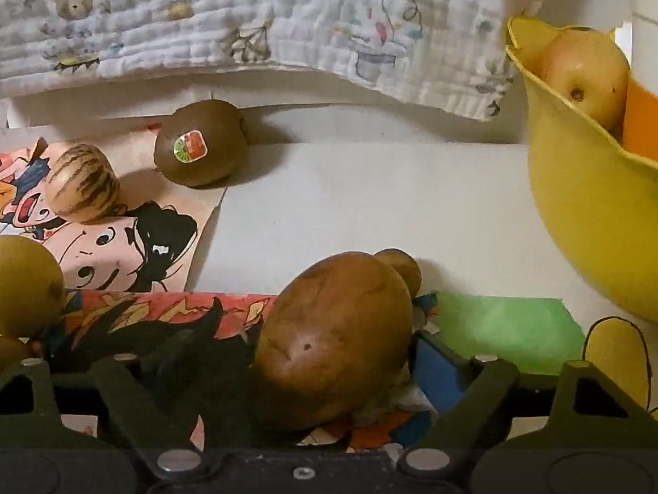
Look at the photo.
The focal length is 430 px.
Would shoving the apple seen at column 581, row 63 rightward bring it closer to the middle of the picture?
no
If the camera were centred on the large egg-shaped brown fruit seen at column 338, row 330 and should pan to centre the apple, which pan direction would be an error, right or left?
left
Working up from the photo's lower edge, would the apple be met sooner than the large egg-shaped brown fruit seen at column 338, row 330?
no
